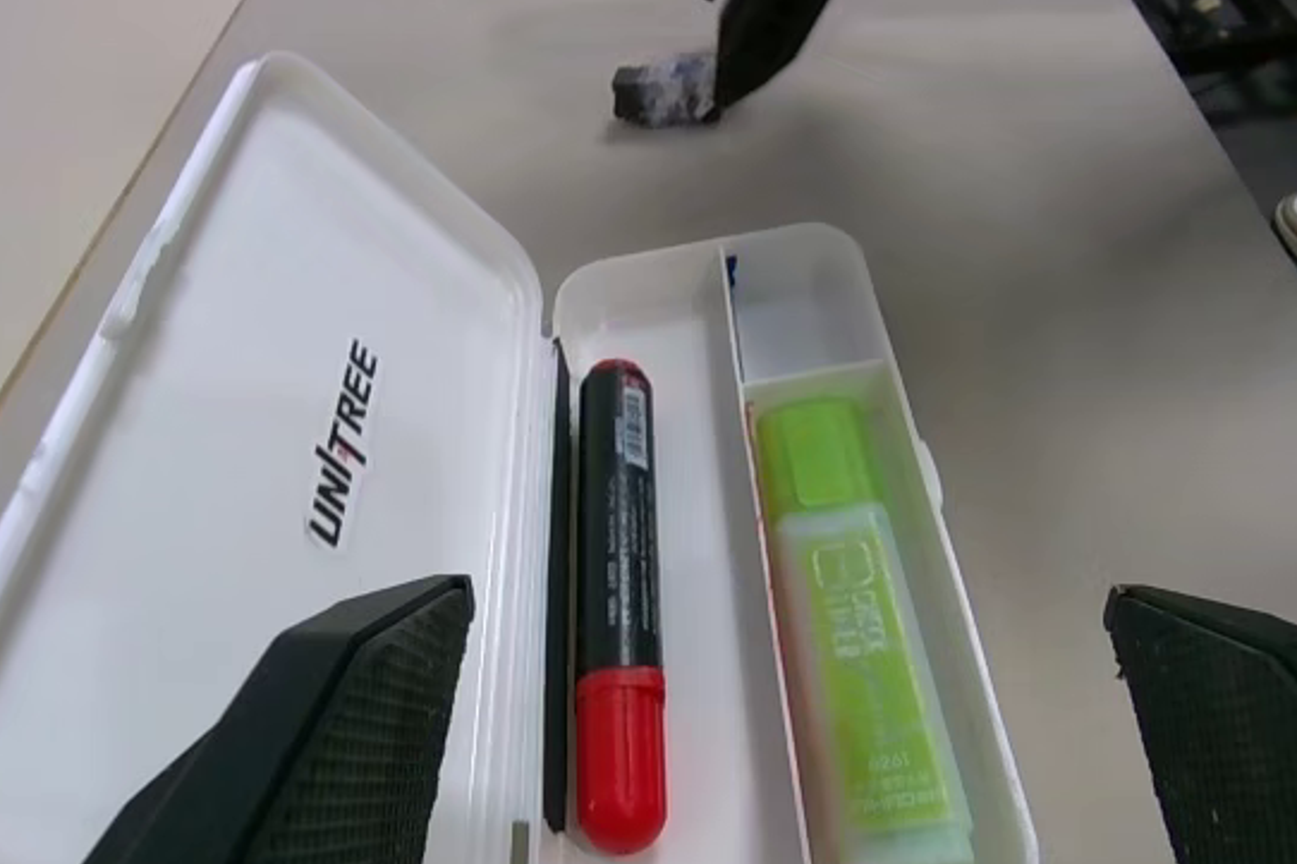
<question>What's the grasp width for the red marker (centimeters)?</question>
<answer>1.6 centimetres.</answer>
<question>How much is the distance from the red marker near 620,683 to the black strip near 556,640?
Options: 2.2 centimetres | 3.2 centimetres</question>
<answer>2.2 centimetres</answer>
